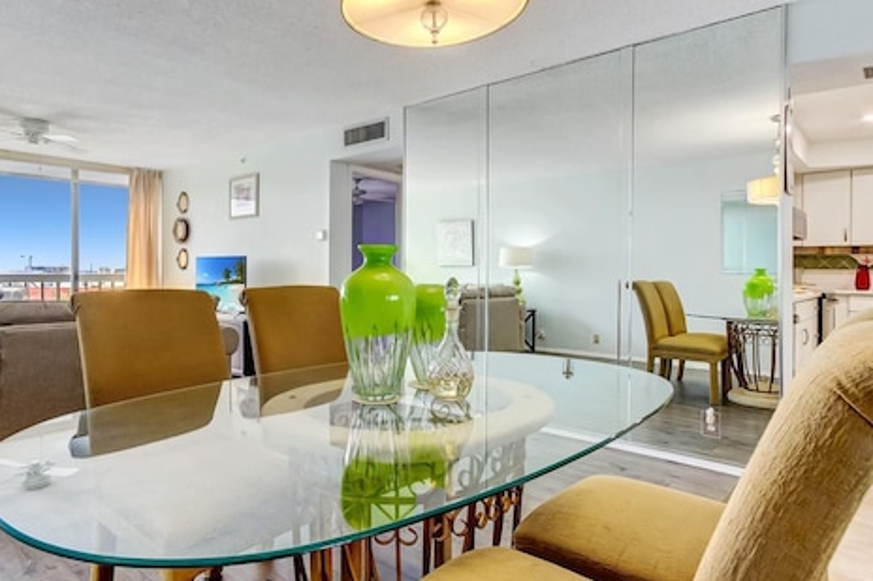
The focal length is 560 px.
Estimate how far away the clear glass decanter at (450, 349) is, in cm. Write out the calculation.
Opposite edges: (457, 283), (435, 401)
True span ≈ 35.0 cm
Span in the image = √((457 - 435)² + (401 - 283)²) = 120 px
Distance = focal length · true span / span in the image = 560 · 35.0 / 120 = 163.3 cm
